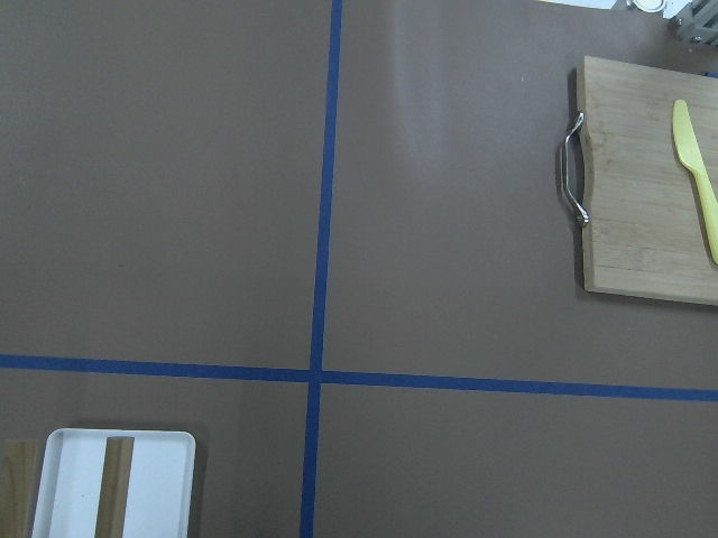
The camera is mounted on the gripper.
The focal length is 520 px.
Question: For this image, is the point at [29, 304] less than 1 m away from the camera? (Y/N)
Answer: Y.

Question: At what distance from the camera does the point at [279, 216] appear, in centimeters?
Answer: The camera is 45.4 cm from the point at [279, 216].

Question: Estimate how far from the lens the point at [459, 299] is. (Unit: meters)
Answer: 0.456 m or so.

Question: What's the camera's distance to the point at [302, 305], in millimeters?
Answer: Somewhere near 438 mm.

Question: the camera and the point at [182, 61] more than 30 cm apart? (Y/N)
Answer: Y.

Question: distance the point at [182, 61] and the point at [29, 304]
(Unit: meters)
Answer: Estimated: 0.249 m.

